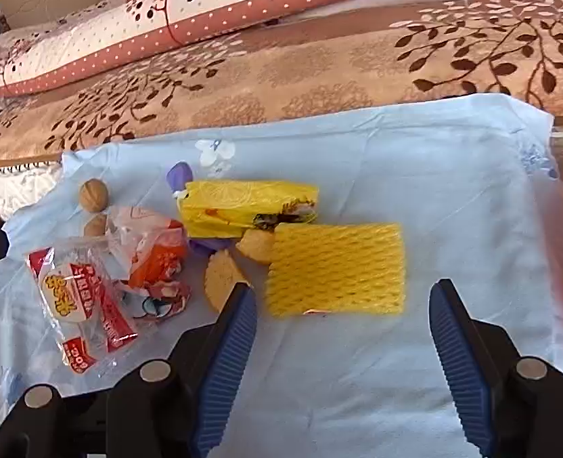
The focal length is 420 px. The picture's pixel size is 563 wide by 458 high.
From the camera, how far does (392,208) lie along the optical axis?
0.910 ft

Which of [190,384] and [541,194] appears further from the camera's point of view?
[541,194]

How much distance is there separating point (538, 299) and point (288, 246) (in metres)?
0.144

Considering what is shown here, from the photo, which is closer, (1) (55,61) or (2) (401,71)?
(2) (401,71)

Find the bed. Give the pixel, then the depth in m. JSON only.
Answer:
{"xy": [350, 57], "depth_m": 0.457}

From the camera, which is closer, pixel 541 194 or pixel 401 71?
pixel 541 194

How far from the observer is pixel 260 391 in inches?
8.21

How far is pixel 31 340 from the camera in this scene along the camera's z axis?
287 mm

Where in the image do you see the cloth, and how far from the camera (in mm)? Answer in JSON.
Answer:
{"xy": [417, 188], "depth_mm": 284}

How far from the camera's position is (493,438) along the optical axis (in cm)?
6.4

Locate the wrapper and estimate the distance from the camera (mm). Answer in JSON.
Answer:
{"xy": [84, 302], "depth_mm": 244}

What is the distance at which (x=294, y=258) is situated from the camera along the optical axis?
0.245 meters

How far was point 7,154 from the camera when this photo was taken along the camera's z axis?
0.712 m

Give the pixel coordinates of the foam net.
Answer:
(336, 267)

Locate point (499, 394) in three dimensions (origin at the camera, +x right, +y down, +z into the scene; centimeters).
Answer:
(4.1, 3.4, 6.9)

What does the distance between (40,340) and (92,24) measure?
0.739 meters

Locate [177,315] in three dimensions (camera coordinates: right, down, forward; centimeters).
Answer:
(-6.9, 5.7, 26.6)

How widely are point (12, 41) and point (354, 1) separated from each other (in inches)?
42.69

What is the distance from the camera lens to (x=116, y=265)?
10.70 inches

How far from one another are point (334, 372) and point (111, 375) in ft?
0.472

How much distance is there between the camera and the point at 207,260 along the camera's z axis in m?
0.296
